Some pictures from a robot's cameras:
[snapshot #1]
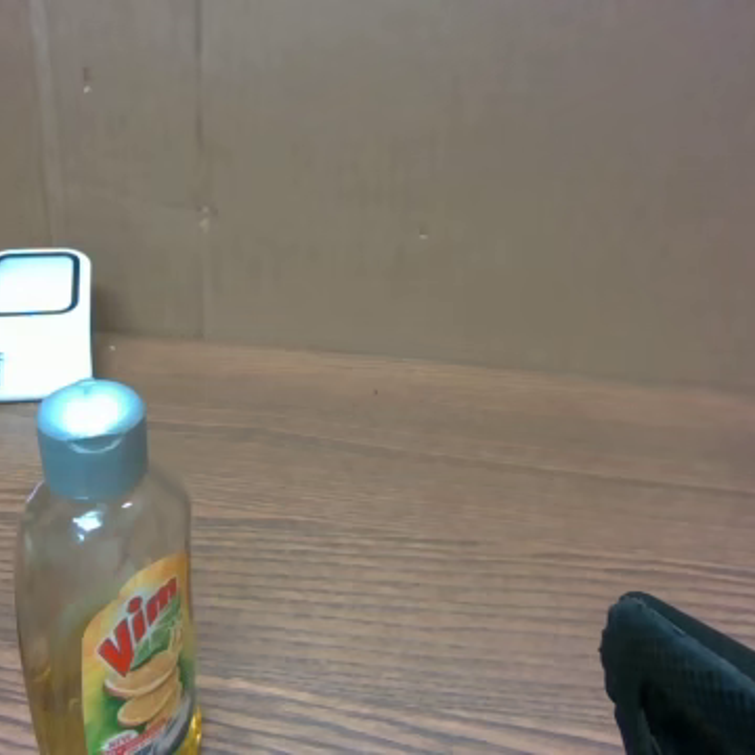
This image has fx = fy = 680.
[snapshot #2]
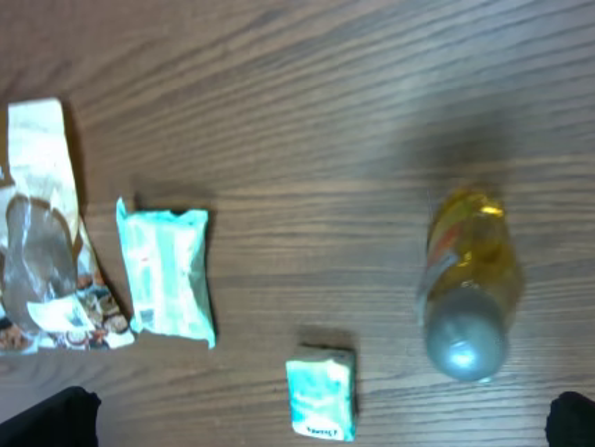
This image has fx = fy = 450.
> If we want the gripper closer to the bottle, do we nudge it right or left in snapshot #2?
right
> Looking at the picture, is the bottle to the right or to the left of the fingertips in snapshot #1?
left
